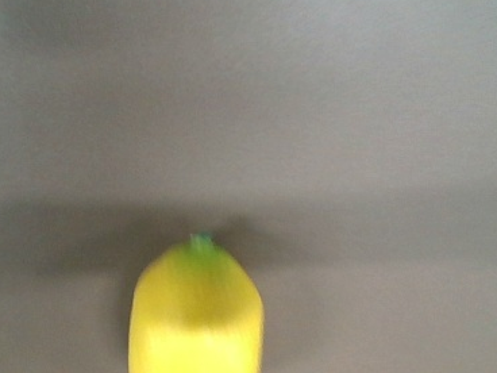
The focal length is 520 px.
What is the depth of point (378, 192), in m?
0.25
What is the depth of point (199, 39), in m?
0.22
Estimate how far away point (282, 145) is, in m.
0.24
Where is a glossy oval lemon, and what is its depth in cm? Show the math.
Pixel: (196, 326)
Edge pixels: (129, 330), (261, 339)
Size in the image = sqrt((261 - 129)^2 + (339 - 330)^2) = 132 px
Actual size: about 5.8 cm
Depth = focal length * actual size / size in the image = 520 * 5.8 / 132 = 22.8 cm
